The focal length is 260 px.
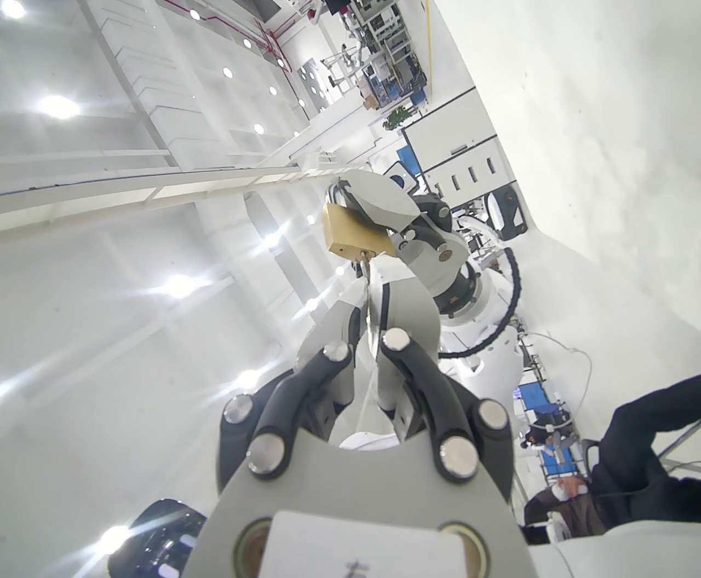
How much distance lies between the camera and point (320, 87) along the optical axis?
545.9 cm

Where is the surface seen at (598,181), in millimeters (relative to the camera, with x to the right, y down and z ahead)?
(243, -90, 252)

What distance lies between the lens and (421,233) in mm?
177

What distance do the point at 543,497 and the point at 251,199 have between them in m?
4.29

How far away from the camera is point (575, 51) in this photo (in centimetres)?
19.4

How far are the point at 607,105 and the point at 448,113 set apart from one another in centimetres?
190.3

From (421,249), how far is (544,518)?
5.233 ft

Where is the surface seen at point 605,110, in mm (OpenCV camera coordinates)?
(197, -126, 194)

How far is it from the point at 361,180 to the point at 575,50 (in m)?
0.21

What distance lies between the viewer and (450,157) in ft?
6.03

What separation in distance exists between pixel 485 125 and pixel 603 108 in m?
1.90

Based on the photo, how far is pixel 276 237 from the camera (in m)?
4.12

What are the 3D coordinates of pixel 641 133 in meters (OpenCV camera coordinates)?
(0.199, -0.095, 0.168)

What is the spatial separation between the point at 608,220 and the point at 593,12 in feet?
0.64

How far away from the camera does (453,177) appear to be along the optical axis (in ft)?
6.10

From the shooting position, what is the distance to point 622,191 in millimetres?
221

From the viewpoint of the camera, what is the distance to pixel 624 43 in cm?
14.4

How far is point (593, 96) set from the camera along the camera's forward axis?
200 mm
